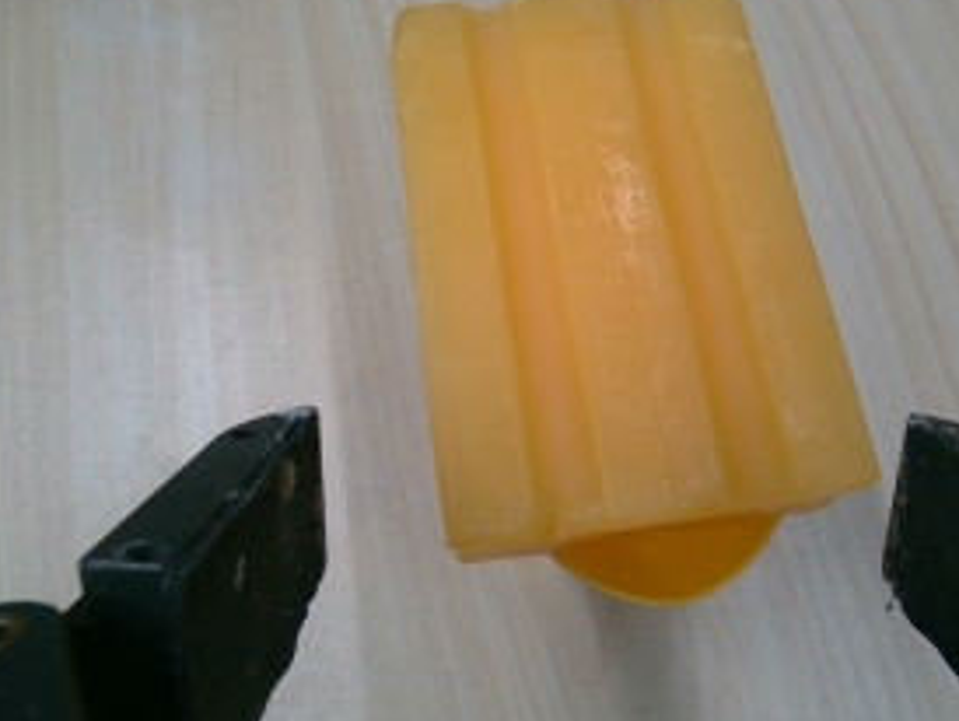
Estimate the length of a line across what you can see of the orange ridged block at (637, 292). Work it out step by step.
Real size ≈ 7.0 cm
Endpoints: (422, 319), (818, 271)
Size in the image = √((818 − 422)² + (319 − 271)²) = 399 px
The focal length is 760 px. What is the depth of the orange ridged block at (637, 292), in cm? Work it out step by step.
Depth = focal length × real size / size in the image = 760 × 7.0 / 399 = 13.3 cm
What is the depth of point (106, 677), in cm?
6.5
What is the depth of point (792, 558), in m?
0.203
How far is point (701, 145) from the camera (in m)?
0.141
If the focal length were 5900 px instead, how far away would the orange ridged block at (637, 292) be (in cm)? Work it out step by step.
Depth = focal length × real size / size in the image = 5900 × 7.0 / 399 = 103.5 cm
